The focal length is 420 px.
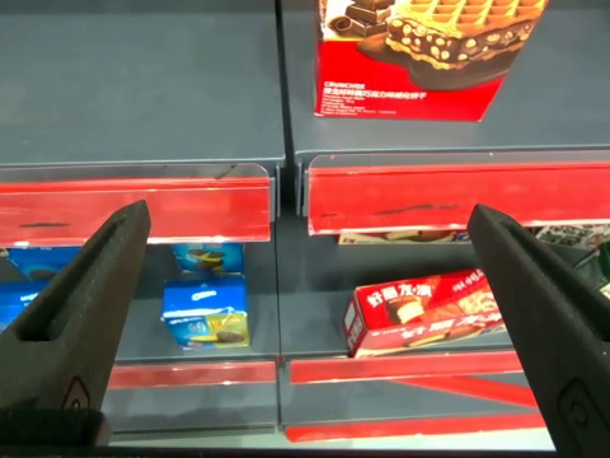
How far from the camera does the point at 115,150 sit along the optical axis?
0.722 feet

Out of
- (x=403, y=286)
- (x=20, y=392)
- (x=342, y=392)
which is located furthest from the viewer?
(x=342, y=392)

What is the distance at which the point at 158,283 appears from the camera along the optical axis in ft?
1.991

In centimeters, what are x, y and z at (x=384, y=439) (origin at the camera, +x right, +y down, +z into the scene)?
(17.2, 46.2, 91.1)

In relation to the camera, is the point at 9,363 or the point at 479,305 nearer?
the point at 9,363

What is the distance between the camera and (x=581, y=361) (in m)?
0.080

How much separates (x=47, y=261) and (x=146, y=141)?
0.386 meters

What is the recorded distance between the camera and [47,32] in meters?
0.268

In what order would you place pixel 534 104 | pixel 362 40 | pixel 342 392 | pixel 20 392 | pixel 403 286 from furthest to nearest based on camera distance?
pixel 342 392 > pixel 403 286 > pixel 534 104 > pixel 362 40 > pixel 20 392

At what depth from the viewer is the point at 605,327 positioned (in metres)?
0.084

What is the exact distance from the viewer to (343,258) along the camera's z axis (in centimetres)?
65.1

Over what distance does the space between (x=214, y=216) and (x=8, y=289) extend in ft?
1.213

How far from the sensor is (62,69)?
0.250m

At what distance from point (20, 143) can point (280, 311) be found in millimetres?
438

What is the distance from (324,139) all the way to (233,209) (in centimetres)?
6.4

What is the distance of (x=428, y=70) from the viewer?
21.1cm

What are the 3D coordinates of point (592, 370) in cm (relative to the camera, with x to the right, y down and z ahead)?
(5.2, 2.6, 7.7)

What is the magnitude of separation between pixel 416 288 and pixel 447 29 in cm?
36.9

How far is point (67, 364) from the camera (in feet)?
0.236

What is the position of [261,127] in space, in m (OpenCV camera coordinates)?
(-0.025, -0.058, 0.235)

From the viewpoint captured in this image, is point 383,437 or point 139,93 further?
point 383,437

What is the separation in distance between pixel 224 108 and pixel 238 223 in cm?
6.9

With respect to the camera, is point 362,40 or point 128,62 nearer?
point 362,40
